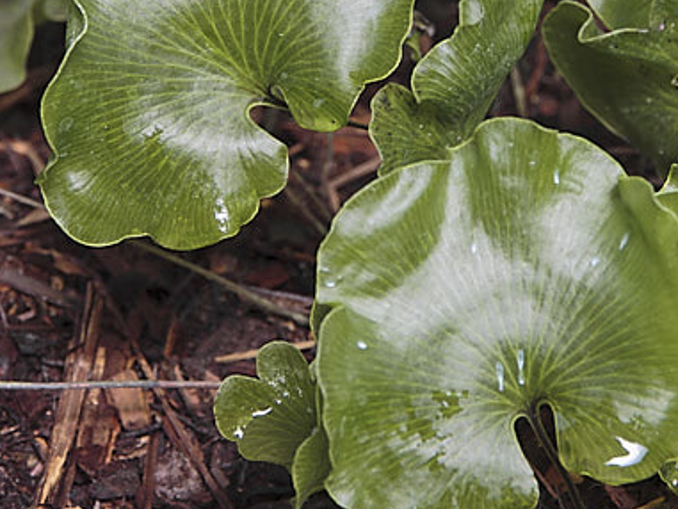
1. What's the z-distance of the kidney-shaped frond located at (506,333) from the camera in centimeters?
38
2. What's the straight distance from the kidney-shaped frond located at (506,333) over to point (100,171) in centimeters?
9
3. For this image, determine the depth of the wood chip located at (70,406). Use centimeters.
44
4. So how far is the wood chip located at (70,406) from point (66,105) in centimeters?
8
